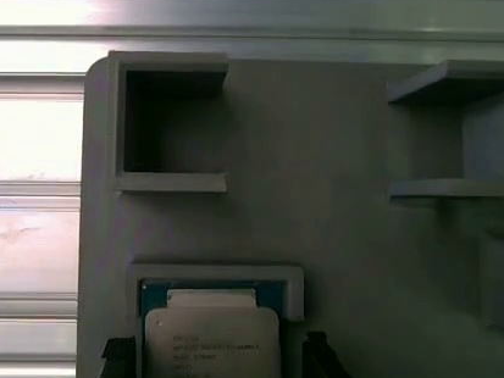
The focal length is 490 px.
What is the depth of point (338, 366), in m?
0.130
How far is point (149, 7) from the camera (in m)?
0.181
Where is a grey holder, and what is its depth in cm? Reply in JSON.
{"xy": [494, 111], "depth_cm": 15.3}
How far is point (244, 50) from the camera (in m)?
0.181
